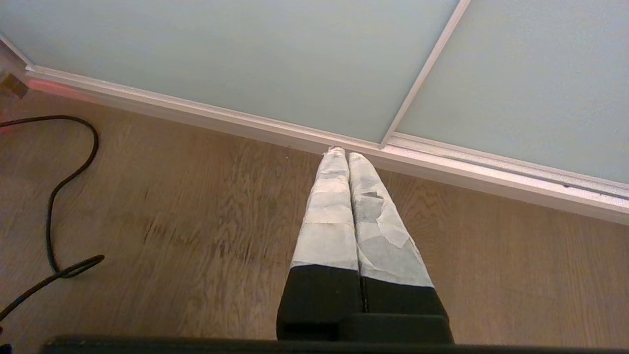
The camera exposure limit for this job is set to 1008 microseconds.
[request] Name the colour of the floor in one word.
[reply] Brown
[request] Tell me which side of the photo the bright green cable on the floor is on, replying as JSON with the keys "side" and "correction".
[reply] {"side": "left", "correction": "The cable is black, not bright green."}
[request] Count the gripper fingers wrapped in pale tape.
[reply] Two fingers
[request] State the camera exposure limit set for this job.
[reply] The camera exposure limit is 1008 microseconds.
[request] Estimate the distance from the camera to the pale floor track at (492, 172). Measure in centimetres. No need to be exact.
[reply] About 74 centimetres
